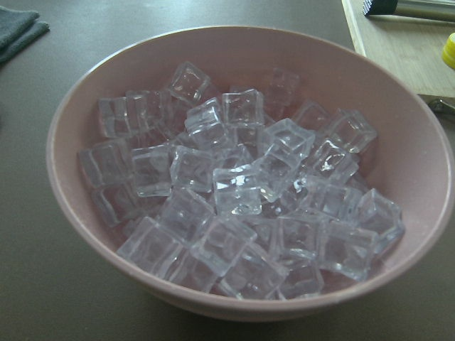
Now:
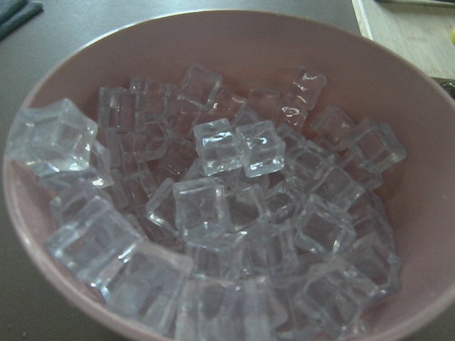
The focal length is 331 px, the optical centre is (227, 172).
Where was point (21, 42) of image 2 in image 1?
[29, 62]
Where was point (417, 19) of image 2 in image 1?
[409, 37]
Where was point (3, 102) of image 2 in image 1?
[14, 122]
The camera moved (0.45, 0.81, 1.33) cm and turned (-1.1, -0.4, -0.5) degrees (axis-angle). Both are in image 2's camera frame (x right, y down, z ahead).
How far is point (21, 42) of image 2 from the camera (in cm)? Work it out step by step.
Same point in image 1: (29, 62)
Lens distortion: small
With the camera's turn undone = (29, 62) rotated by (1.1, 0.4, 0.5) degrees = (32, 54)
Disparity in y = 54 - 42 = 12 px
Pixels from centre = 54 - 172 = -118 px
Depth = (focal length * move down - pixels from centre * move ahead) / disparity = (331 * 0.81 - (-118) * 1.33) / 12 = (268.11 - (-156.94)) / 12 = 425.05 / 12 = 35.4 cm
